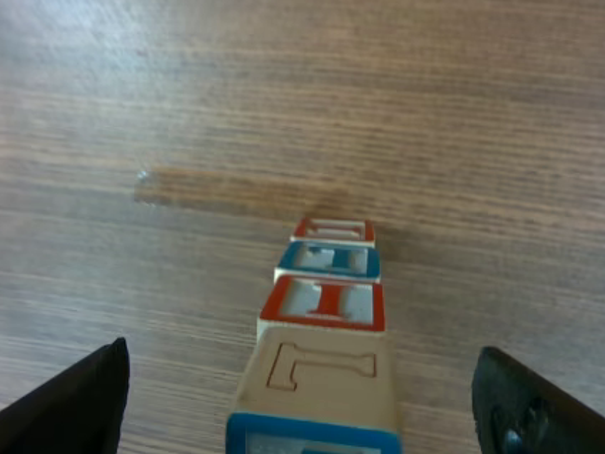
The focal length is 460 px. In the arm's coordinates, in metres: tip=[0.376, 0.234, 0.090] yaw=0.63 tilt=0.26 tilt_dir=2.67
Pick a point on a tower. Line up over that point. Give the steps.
Tower: at (320, 317)
Where the gripper would land: (299, 368)
Error right in the image ~ 0.003 m
Error up in the image ~ 0.004 m
Image right, in the arm's axes = (cos(yaw), sin(yaw)) = (cos(0.63), sin(0.63)) = (0.808, 0.589)
Image up, in the arm's axes = (-sin(yaw), cos(yaw)) = (-0.589, 0.808)
Move = error right * image right + error up * image up = 0.003 * (0.808, 0.589) + 0.004 * (-0.589, 0.808) = (0.000, 0.005) m
New position = tip + move = (0.376, 0.234) + (0.000, 0.005) = (0.376, 0.239) m
Length of the move = sqrt(0.000**2 + 0.005**2) = 0.005 m
Lined up before moving (within 0.02 m)? 0.005 < 0.02, so yes
